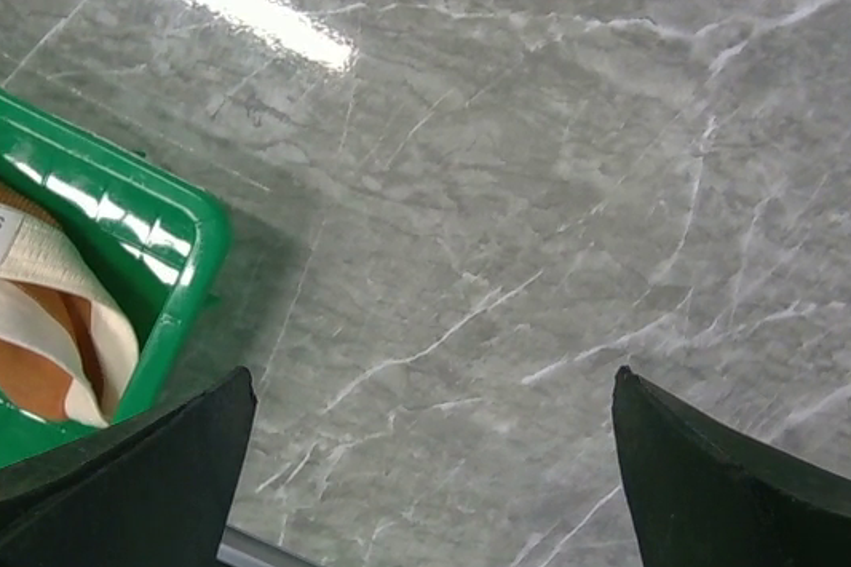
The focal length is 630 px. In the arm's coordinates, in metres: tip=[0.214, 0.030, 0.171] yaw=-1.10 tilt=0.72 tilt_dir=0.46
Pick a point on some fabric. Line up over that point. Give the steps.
Fabric: pixel (50, 337)
Where the gripper would land: (440, 291)
Gap right in the picture ≈ -0.164 m
Gap up in the picture ≈ -0.013 m
Picture right, in the arm's axes = (cos(yaw), sin(yaw)) = (cos(-1.10), sin(-1.10)) = (0.454, -0.891)
Picture up, in the arm's axes = (-sin(yaw), cos(yaw)) = (0.891, 0.454)
Move = gap right × picture right + gap up × picture up = -0.164 × (0.454, -0.891) + (-0.013) × (0.891, 0.454) = (-0.086, 0.140) m
Target = tip + move = (0.214, 0.030) + (-0.086, 0.140) = (0.128, 0.170) m
Length of the move = √((-0.086)² + 0.140²) = 0.164 m
Already lined up (within 0.02 m)? 0.164 ≥ 0.02, so no
